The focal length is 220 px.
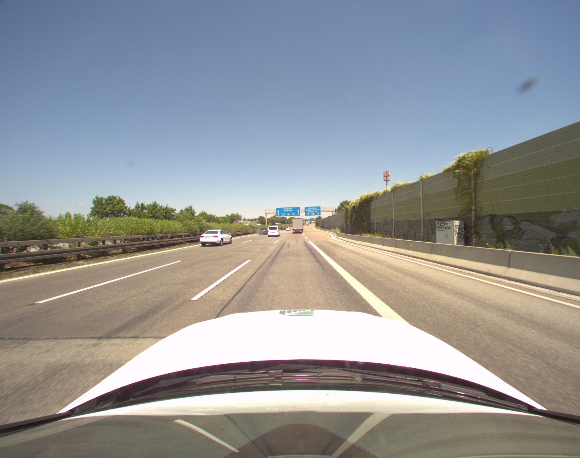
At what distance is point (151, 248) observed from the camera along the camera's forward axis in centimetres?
1589

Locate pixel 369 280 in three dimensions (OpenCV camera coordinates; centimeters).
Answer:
(217, 150, 627)

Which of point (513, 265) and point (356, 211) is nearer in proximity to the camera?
point (513, 265)

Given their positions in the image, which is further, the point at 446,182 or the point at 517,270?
the point at 446,182

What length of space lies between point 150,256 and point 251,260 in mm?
7054

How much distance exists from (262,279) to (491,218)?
32.3 ft

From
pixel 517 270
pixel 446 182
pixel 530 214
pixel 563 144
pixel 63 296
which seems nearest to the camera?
pixel 63 296

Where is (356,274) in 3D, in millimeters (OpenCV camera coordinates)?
(2036, 1509, 7040)

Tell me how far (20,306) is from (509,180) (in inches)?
588

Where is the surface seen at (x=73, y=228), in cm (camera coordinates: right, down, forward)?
(-1089, 5, 1073)

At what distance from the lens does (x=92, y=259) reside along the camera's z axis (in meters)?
10.8

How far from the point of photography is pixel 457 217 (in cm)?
1103

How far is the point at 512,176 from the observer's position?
27.1 feet

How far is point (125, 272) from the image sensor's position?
26.6 feet

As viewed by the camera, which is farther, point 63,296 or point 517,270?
point 517,270

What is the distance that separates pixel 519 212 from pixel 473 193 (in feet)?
7.33

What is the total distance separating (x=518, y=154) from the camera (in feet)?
26.3

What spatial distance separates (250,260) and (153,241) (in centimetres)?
951

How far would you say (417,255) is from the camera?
11.0 metres

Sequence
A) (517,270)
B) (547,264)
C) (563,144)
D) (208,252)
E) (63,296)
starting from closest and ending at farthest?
(63,296) < (547,264) < (517,270) < (563,144) < (208,252)

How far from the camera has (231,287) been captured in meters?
5.71

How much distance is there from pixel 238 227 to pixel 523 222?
118 ft

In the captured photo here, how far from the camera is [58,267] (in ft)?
29.0
